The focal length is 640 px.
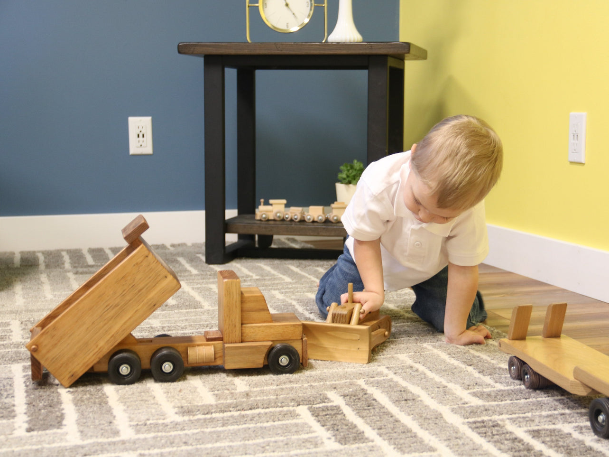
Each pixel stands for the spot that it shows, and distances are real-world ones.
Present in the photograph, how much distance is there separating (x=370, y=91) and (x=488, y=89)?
34 centimetres

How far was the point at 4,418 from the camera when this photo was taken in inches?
28.5

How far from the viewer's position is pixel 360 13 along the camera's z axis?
2.11 m

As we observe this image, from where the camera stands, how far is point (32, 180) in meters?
1.91

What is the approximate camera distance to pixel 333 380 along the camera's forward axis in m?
0.84

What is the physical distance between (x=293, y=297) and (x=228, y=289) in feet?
1.58

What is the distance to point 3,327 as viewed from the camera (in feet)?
3.54

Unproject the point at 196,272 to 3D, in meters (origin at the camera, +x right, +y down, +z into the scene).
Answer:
(-0.26, 0.11, 1.55)

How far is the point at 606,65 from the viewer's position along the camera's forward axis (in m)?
1.27

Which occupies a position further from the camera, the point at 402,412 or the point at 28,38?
the point at 28,38

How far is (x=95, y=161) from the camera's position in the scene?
1.96m

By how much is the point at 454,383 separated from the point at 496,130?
991 millimetres

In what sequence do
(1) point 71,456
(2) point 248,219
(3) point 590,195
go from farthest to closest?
1. (2) point 248,219
2. (3) point 590,195
3. (1) point 71,456

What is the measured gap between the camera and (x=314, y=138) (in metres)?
2.11

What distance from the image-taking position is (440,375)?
0.86 meters

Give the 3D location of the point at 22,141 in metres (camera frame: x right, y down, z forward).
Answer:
(-0.82, -0.25, 1.89)

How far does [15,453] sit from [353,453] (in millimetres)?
335

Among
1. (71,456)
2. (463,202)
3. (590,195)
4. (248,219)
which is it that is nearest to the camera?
(71,456)

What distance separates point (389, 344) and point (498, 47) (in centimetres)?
97

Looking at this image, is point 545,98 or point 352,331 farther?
point 545,98

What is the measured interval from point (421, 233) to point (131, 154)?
125cm

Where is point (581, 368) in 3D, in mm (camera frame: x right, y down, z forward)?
(302, 152, 696)

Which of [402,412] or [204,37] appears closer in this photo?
[402,412]
